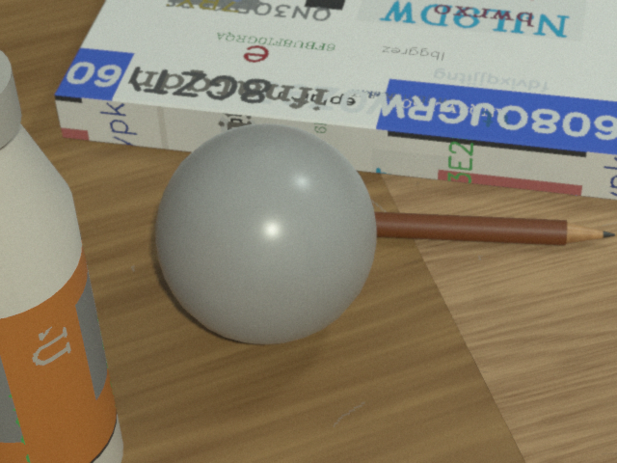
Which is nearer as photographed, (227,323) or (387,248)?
(227,323)

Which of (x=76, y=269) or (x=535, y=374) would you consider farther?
(x=535, y=374)

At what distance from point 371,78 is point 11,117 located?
20.5 centimetres

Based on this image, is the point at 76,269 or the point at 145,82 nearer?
the point at 76,269

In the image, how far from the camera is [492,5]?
53.1cm

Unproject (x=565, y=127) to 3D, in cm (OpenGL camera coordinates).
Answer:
(8.7, 3.5, -47.8)

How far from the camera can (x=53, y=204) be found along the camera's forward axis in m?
0.338

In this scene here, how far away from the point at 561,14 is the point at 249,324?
193 mm

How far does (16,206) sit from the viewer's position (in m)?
0.328

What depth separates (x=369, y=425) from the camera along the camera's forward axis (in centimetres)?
41.6

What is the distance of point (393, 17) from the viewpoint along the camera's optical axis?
528mm

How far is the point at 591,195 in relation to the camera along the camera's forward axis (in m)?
0.482

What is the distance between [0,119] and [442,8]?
25.3 centimetres

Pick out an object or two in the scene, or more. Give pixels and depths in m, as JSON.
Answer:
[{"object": "pen", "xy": [483, 229], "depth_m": 0.464}]

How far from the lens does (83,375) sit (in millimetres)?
370

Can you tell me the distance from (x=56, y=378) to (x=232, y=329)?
0.067m

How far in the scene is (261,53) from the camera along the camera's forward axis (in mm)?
515

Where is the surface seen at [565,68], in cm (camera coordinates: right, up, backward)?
(9.1, 5.8, -50.2)
